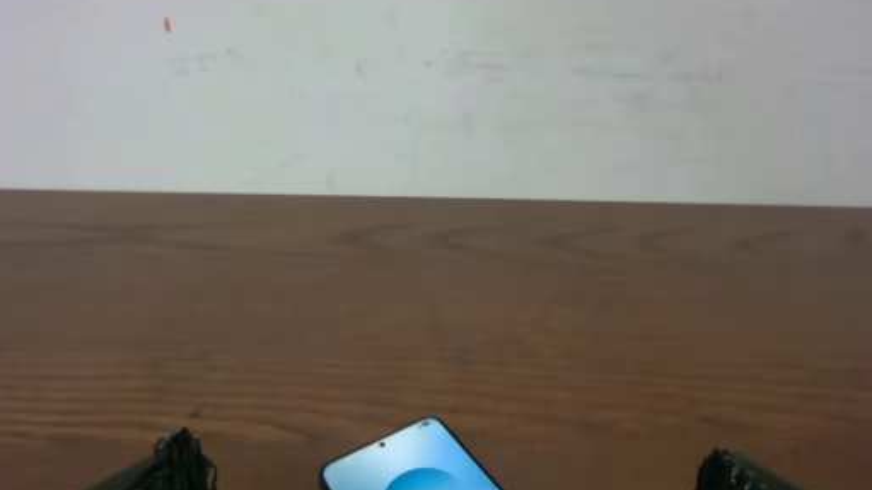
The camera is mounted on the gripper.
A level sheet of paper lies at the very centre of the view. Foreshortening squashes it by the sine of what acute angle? 28 deg
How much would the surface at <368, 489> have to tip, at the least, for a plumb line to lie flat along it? 90 deg
